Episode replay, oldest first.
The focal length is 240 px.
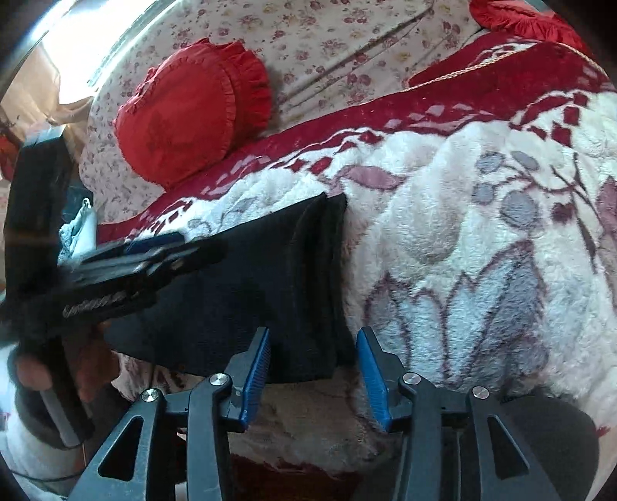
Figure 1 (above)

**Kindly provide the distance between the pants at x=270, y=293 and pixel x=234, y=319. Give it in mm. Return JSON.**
{"value_mm": 32}

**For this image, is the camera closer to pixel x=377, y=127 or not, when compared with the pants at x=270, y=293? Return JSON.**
{"value": false}

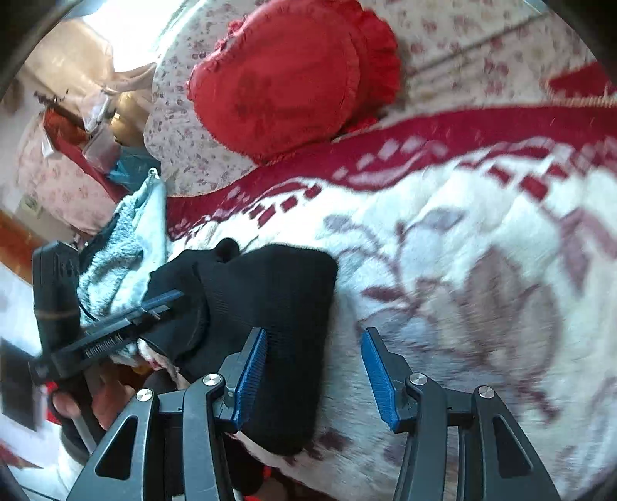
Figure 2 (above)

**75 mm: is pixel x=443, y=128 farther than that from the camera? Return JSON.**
{"value": true}

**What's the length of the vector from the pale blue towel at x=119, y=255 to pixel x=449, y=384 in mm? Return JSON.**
{"value_mm": 658}

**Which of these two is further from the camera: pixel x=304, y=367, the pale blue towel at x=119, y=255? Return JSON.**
{"value": "pale blue towel at x=119, y=255"}

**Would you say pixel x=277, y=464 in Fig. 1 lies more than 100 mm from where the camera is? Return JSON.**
{"value": true}

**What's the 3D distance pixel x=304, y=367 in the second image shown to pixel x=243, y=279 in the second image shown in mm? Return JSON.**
{"value_mm": 69}

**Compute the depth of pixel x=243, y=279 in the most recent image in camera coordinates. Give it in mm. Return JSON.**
{"value_mm": 155}

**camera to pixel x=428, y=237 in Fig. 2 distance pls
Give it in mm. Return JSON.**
{"value_mm": 140}

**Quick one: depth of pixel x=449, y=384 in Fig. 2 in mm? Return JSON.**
{"value_mm": 100}

